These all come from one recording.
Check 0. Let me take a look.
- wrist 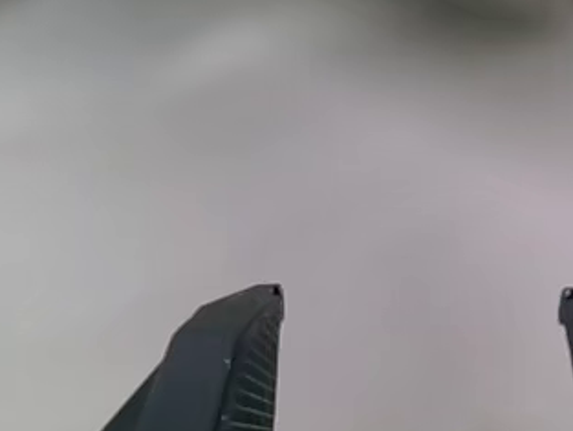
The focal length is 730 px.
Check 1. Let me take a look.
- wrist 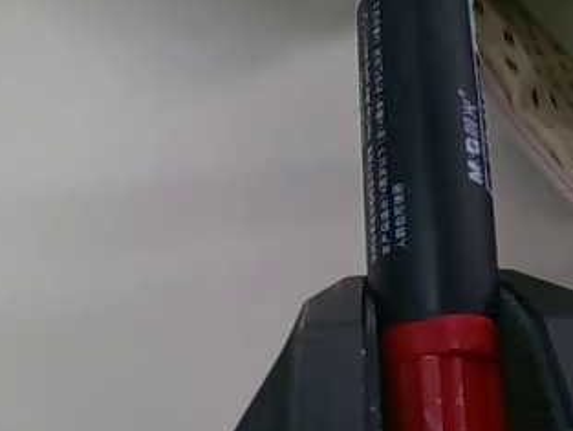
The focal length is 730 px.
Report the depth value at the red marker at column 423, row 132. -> About 96 mm.
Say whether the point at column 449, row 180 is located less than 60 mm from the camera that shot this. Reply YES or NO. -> NO.
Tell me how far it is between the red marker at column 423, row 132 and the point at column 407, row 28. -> About 17 mm.
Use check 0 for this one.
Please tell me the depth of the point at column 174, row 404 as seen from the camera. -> About 68 mm.
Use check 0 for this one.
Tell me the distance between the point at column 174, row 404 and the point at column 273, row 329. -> About 27 mm.
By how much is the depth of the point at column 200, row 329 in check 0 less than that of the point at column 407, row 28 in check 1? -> 21 mm.
